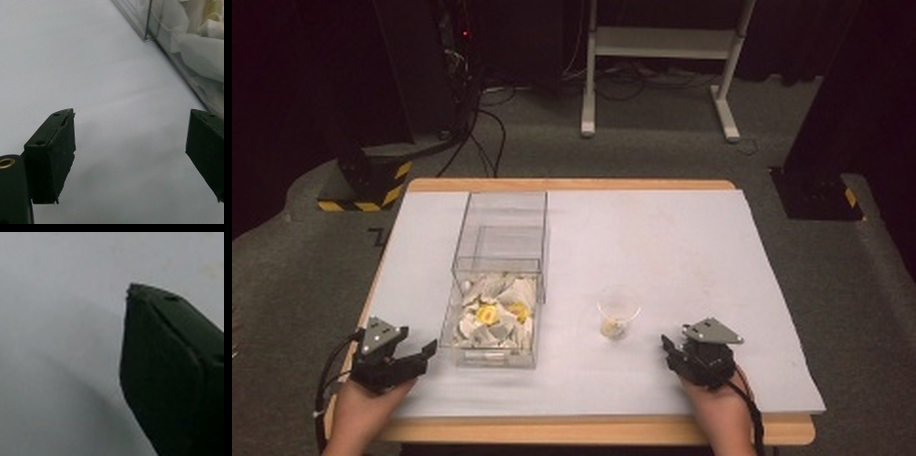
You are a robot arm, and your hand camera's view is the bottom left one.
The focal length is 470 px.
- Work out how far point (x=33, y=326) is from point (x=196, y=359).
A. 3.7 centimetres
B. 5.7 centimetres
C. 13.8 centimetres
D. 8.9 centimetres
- B. 5.7 centimetres
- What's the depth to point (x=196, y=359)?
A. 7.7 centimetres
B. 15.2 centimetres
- A. 7.7 centimetres
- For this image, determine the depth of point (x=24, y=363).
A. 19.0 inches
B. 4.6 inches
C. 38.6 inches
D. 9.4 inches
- B. 4.6 inches
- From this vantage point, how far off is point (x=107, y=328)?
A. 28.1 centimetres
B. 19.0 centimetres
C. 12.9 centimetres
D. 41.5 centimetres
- C. 12.9 centimetres
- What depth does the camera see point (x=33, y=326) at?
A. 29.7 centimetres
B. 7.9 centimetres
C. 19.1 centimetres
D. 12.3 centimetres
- D. 12.3 centimetres
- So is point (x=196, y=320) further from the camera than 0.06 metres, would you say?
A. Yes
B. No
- A. Yes
